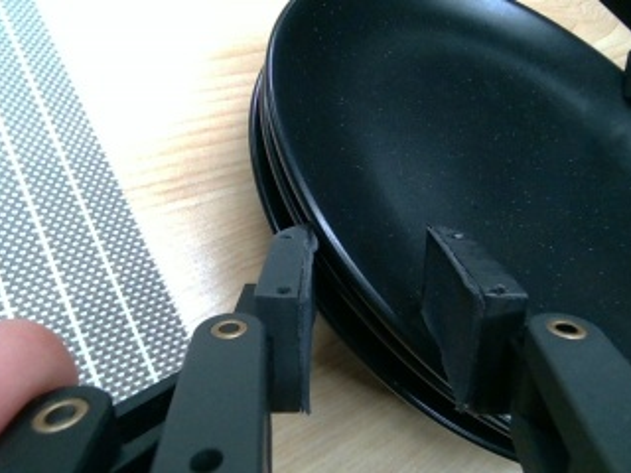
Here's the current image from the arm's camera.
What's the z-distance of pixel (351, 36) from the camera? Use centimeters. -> around 17.4 centimeters
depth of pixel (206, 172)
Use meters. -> around 0.155 meters
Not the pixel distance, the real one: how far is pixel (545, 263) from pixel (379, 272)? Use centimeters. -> around 8.5 centimeters
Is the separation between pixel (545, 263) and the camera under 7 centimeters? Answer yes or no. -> no
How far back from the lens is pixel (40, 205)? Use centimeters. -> around 12.8 centimeters
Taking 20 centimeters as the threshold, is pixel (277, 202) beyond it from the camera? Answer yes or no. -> no
